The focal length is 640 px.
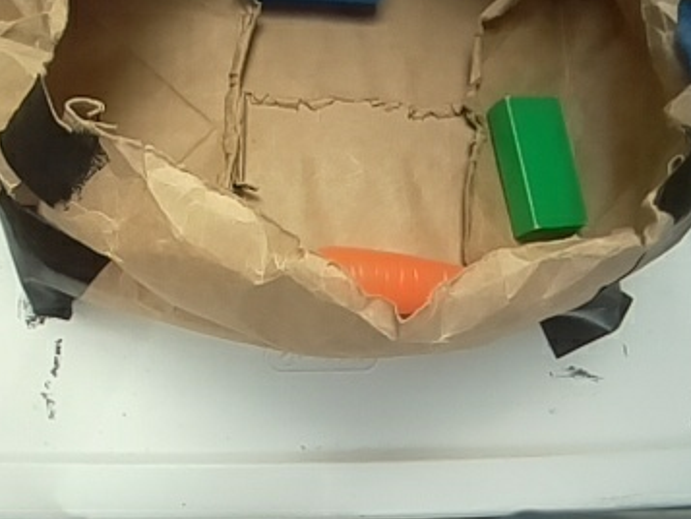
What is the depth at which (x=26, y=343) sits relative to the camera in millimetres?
261

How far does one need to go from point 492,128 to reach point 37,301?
215mm

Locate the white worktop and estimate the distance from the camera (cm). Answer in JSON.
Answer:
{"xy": [306, 436], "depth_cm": 27.2}

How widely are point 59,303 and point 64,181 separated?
0.343ft

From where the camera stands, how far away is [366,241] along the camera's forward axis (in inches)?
11.58

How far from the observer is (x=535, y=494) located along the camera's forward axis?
0.283 metres

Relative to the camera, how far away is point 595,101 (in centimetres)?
31.9

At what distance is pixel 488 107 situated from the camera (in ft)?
1.026

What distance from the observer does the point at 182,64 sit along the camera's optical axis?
300 mm

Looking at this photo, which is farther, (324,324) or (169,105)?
(169,105)

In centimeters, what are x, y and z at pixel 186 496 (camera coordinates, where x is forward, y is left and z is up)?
(25.8, 6.6, -10.1)

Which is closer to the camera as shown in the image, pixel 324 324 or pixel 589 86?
pixel 324 324

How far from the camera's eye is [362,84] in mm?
311

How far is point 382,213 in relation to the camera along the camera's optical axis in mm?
298

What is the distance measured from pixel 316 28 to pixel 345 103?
40 mm

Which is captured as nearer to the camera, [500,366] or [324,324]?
[324,324]

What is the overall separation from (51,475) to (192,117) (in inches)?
6.82

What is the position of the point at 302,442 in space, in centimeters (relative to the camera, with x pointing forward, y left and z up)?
(27.2, 1.7, -7.8)
